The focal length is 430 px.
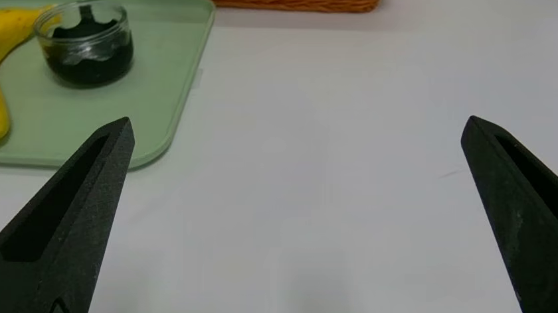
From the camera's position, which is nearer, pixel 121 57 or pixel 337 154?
pixel 337 154

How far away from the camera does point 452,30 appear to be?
1.483ft

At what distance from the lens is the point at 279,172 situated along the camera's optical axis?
298 millimetres

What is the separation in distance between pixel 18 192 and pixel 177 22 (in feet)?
0.806

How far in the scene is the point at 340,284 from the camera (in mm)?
239

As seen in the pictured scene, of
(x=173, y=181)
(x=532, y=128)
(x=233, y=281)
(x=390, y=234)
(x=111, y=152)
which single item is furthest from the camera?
(x=532, y=128)

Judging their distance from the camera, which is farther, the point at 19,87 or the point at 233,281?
the point at 19,87

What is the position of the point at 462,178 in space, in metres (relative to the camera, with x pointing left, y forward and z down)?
(-0.124, 0.299, 0.015)

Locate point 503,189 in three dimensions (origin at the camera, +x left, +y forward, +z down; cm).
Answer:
(-5.1, 10.0, 0.8)

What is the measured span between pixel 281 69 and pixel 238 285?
21.5 centimetres

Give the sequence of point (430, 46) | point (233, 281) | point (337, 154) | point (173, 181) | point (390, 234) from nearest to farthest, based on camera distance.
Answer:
point (233, 281)
point (390, 234)
point (173, 181)
point (337, 154)
point (430, 46)

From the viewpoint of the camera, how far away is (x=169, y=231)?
260 millimetres

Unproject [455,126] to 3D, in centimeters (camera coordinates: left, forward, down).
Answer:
(-13.6, 34.0, -2.4)

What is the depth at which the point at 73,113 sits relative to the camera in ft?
1.098

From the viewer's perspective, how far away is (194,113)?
1.122 feet

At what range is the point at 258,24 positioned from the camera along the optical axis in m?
0.452

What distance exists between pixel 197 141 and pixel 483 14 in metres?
0.360

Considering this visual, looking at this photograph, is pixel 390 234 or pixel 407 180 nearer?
pixel 390 234

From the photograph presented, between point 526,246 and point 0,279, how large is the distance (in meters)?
0.098

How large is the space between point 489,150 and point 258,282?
6.37 inches

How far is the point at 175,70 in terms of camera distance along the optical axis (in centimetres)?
38.3

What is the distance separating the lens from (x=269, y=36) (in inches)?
17.08

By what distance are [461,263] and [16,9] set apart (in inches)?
17.21
